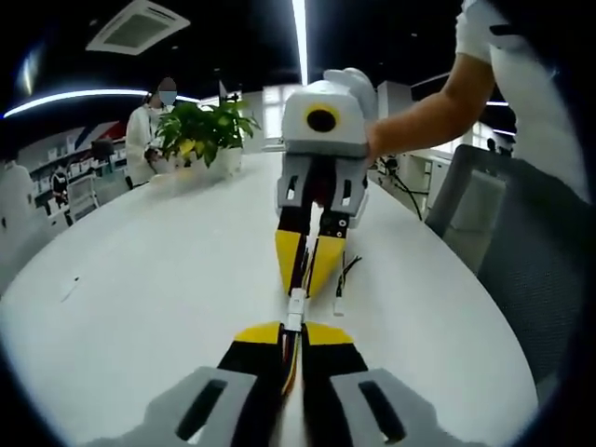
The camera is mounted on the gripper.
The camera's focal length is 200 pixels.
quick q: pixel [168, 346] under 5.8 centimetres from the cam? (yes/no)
No.
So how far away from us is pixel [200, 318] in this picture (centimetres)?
14.9 centimetres.
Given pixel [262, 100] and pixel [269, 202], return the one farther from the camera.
Pixel [262, 100].
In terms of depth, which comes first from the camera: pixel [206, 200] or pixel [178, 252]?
Pixel [178, 252].
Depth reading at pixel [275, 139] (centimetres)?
516.3 centimetres.
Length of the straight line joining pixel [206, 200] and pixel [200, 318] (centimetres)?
37.3 centimetres.
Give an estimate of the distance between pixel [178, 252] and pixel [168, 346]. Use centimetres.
15.8 centimetres.
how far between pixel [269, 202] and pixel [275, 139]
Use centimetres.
542.1 centimetres.
